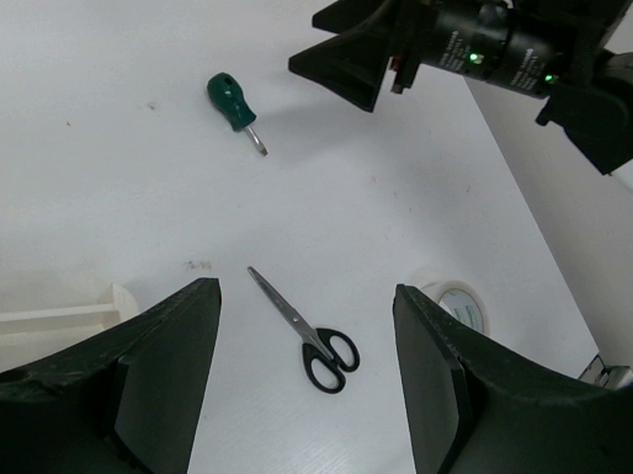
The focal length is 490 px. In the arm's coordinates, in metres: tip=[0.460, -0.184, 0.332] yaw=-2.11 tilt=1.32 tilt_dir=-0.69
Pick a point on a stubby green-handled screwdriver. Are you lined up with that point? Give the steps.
Stubby green-handled screwdriver: at (225, 91)
Going straight down, the gripper lands at: (116, 379)
Error right in the picture ~ 0.053 m
Error up in the picture ~ 0.289 m
Picture right, in the arm's axes = (cos(yaw), sin(yaw)) = (cos(-2.11), sin(-2.11)) = (-0.513, -0.858)
Picture up, in the arm's axes = (-sin(yaw), cos(yaw)) = (0.858, -0.513)
Move = error right * picture right + error up * picture up = 0.053 * (-0.513, -0.858) + 0.289 * (0.858, -0.513) = (0.221, -0.194) m
Goal = tip + move = (0.460, -0.184) + (0.221, -0.194) = (0.681, -0.378) m
Distance to move = sqrt(0.221**2 + (-0.194)**2) = 0.294 m
Lined up (within 0.02 m)? 0.294 >= 0.02, so no
